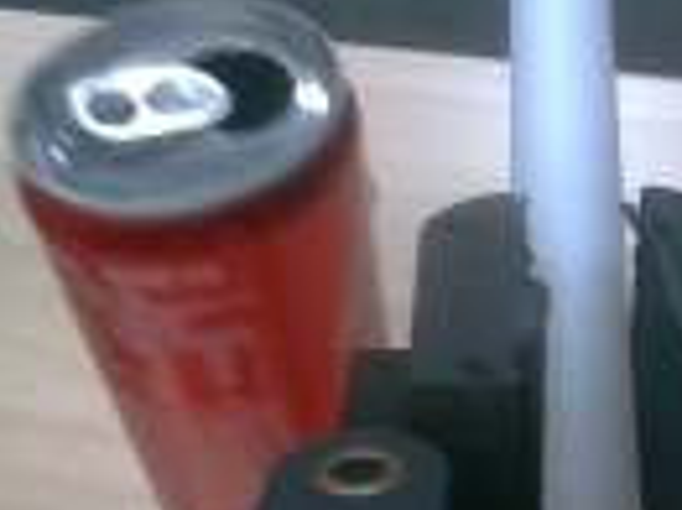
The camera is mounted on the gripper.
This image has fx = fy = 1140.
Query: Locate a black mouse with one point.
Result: black mouse not found
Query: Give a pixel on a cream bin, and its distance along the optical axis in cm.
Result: no cream bin in this image
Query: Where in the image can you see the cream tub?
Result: cream tub not visible
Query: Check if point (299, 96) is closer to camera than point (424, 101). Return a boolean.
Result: true
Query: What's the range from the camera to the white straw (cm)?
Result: 10.7
